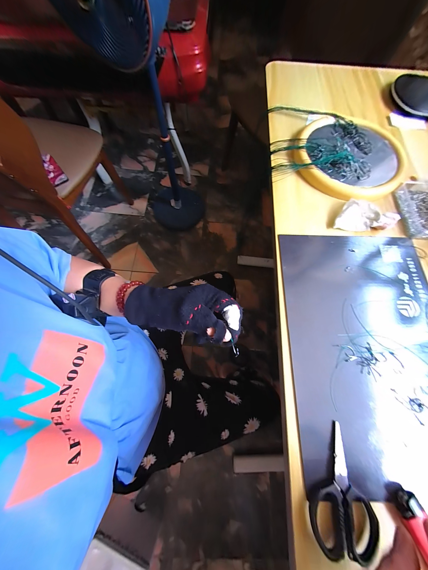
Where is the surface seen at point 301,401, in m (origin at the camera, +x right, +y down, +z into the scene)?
(0.102, 0.136, 0.216)

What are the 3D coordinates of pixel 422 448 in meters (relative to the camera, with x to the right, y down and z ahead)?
(0.221, 0.174, 0.196)

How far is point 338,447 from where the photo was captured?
0.628ft

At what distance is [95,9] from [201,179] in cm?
94.7

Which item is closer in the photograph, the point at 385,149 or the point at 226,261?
the point at 385,149

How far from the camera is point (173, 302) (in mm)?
233

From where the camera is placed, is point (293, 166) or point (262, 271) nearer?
point (293, 166)

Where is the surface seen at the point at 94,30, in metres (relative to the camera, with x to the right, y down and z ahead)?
(-0.302, -0.642, 0.468)

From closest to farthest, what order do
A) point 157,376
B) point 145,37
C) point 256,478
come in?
point 157,376, point 145,37, point 256,478

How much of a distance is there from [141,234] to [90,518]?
1.200 metres

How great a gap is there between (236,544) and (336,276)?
3.948 feet

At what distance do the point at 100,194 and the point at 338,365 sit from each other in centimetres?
157.7

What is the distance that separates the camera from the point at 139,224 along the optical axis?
1.234m

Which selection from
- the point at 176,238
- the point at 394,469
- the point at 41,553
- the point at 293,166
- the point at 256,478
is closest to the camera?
the point at 41,553

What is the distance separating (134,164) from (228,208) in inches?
30.45

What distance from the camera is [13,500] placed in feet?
0.486

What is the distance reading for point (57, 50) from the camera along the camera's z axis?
59.0cm

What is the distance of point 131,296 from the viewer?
0.251m

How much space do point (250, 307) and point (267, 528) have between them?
93.2 centimetres

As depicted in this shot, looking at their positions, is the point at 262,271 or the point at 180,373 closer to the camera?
the point at 180,373

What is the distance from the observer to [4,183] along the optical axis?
2.025 feet

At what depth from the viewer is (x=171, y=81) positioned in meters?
0.669

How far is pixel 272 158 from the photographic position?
0.325 metres
